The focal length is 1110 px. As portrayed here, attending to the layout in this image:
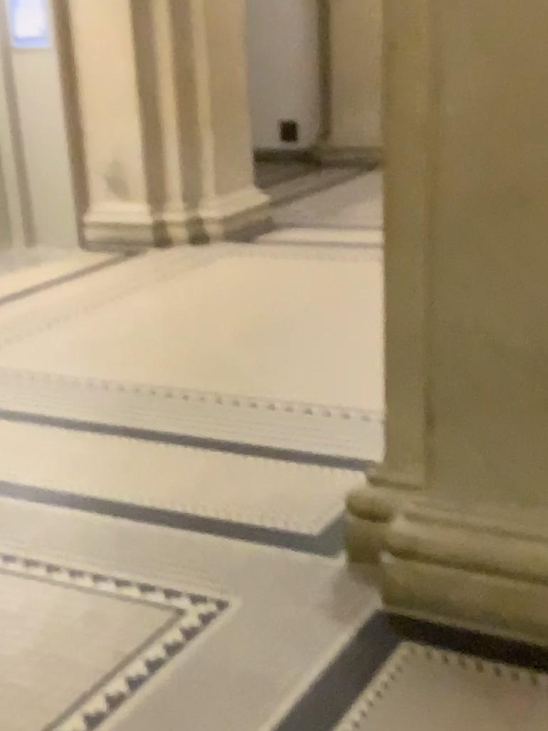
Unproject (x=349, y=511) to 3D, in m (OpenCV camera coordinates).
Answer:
(0.20, 0.38, 2.93)

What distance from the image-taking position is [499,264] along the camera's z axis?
2479 mm

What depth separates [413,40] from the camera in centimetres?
258

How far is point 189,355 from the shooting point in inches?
194

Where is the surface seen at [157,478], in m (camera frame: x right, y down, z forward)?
(-0.38, 0.37, 3.62)

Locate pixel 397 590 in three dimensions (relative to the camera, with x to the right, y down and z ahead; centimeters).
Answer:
(30, 55, 271)

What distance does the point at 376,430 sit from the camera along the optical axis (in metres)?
3.92

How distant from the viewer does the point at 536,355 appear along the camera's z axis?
8.17 ft

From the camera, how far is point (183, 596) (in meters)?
2.86

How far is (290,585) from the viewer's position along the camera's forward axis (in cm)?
290

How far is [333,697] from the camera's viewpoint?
2387mm

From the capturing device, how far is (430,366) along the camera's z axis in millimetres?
2674
